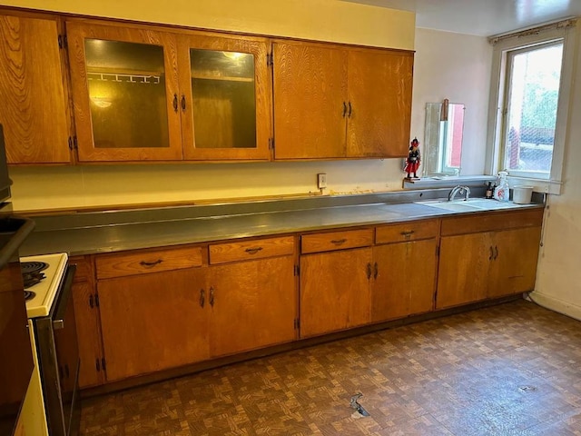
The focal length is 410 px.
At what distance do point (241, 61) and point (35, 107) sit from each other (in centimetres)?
118

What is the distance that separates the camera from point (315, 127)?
2779mm

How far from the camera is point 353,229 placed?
2.73 metres

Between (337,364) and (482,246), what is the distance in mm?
1571

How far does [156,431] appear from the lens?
1.99 m

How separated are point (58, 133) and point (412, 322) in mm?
2704

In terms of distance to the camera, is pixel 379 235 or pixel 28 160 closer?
pixel 28 160

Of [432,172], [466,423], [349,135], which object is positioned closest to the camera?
[466,423]

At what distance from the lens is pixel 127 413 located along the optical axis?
213 cm

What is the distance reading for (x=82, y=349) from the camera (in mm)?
2129

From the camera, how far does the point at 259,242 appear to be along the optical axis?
8.07 ft

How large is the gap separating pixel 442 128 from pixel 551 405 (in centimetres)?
233

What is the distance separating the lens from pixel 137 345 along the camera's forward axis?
2.25 meters

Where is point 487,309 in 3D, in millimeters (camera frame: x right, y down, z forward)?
(1657, 769, 3430)

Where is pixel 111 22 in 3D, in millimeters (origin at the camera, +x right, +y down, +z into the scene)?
(-959, -1046, 2176)

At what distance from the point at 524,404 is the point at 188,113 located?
2.48m

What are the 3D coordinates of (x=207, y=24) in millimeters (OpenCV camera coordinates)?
(-510, -1185, 2500)

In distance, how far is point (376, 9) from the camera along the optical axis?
298cm

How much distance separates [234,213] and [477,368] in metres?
1.85

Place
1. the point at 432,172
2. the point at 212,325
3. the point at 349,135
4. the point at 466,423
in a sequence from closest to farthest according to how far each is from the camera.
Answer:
the point at 466,423 → the point at 212,325 → the point at 349,135 → the point at 432,172

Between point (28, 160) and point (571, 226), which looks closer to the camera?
point (28, 160)

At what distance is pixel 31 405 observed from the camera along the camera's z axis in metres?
1.28
